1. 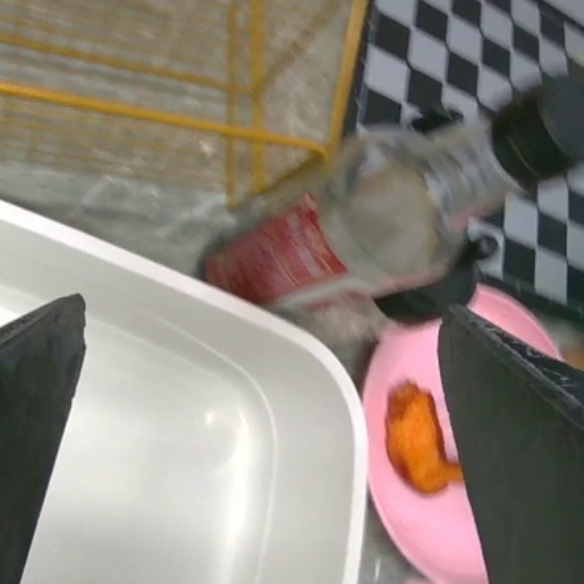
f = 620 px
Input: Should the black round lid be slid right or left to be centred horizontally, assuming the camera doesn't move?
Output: left
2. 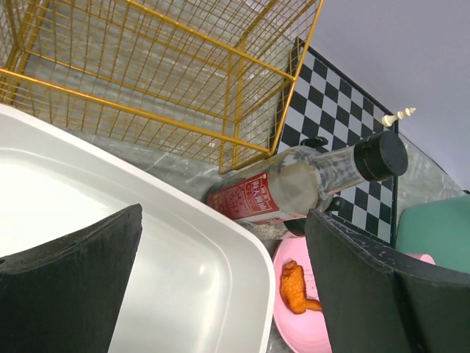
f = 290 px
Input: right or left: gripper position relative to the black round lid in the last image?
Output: left
